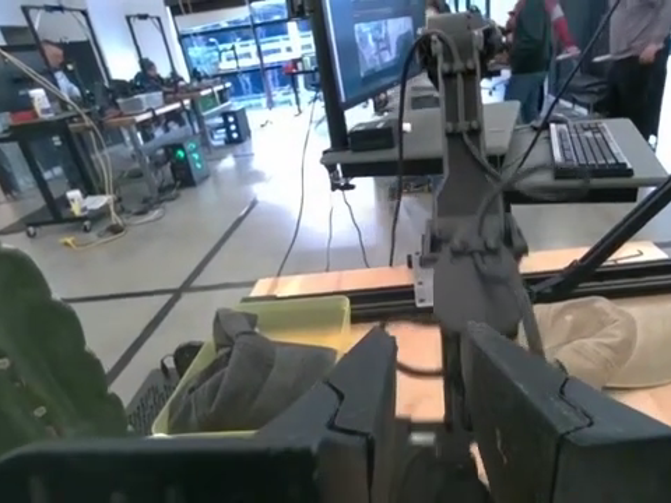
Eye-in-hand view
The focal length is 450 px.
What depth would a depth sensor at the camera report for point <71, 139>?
4049 millimetres
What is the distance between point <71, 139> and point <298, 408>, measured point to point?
4654 millimetres
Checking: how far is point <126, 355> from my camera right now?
2288 millimetres
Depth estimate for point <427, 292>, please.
723 millimetres
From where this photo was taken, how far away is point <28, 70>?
3831 millimetres
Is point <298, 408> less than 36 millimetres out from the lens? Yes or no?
no
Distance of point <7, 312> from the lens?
226 millimetres
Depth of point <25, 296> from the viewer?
233 millimetres
